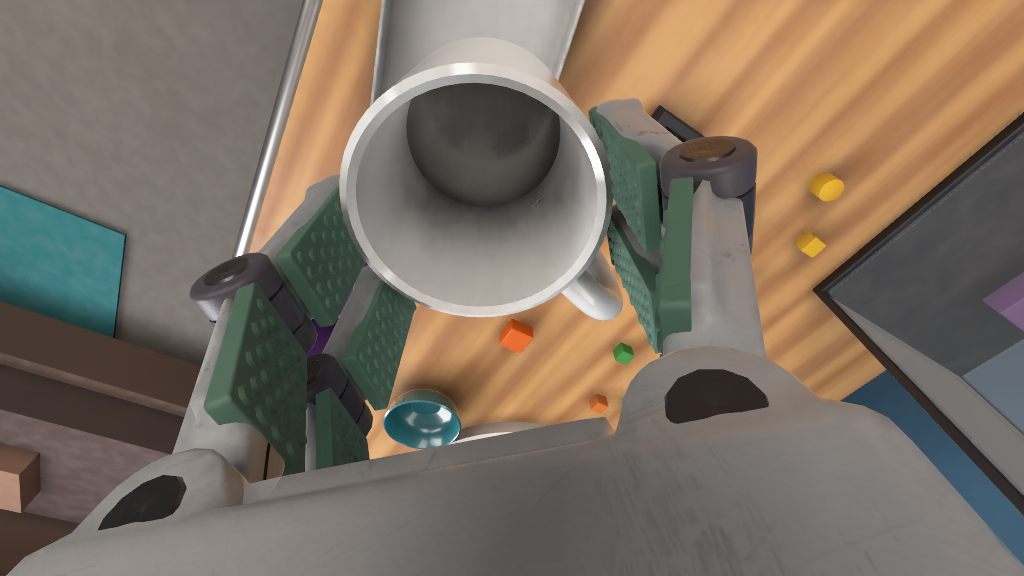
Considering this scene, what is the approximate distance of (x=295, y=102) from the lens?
1.280 feet

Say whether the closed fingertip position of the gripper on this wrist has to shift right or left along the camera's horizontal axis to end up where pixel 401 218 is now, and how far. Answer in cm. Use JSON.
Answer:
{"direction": "left", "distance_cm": 3.0}

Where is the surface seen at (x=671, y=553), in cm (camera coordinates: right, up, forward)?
(1.0, -1.7, 2.9)

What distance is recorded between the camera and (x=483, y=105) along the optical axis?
0.166m

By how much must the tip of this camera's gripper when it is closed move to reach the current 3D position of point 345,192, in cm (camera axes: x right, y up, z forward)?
(-3.5, 1.1, -1.6)

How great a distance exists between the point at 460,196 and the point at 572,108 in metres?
0.089

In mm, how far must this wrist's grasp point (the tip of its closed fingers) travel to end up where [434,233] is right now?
38

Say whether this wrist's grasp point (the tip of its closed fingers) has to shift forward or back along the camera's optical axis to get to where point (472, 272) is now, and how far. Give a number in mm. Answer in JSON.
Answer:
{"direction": "forward", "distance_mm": 21}

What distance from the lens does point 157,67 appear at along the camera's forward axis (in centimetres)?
117.5

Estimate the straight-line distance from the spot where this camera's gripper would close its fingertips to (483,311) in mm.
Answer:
21

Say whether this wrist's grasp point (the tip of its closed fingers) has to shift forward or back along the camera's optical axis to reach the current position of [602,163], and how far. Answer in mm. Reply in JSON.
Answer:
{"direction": "back", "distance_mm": 18}

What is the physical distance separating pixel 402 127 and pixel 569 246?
77 millimetres

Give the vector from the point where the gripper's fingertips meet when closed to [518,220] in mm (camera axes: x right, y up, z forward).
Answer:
(8, 13, 45)

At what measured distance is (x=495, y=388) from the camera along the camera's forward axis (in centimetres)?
60.6

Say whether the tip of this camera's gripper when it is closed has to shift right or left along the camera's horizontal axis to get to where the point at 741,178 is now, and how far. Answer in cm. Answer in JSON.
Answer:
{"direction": "right", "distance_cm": 4.4}

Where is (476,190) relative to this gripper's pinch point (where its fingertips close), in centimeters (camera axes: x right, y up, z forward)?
(-0.9, 2.7, 5.6)

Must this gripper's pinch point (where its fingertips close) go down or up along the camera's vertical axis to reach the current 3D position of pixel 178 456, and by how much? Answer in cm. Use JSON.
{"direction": "down", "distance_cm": 3.2}

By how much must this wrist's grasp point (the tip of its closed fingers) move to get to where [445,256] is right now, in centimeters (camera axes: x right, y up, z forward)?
(-1.6, -0.2, 2.4)

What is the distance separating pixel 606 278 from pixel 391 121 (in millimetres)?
91

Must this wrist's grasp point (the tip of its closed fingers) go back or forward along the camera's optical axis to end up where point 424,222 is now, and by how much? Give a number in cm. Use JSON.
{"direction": "forward", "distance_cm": 3.2}
